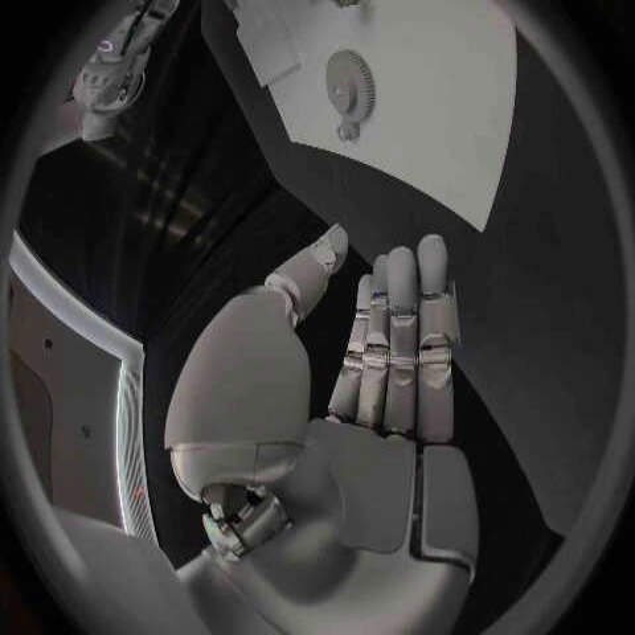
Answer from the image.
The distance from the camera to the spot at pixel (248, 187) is 142 cm.
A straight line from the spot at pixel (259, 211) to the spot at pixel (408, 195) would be 169 cm long.
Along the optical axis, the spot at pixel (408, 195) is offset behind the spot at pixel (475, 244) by 5 cm.
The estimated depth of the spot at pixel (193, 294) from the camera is 138 cm.
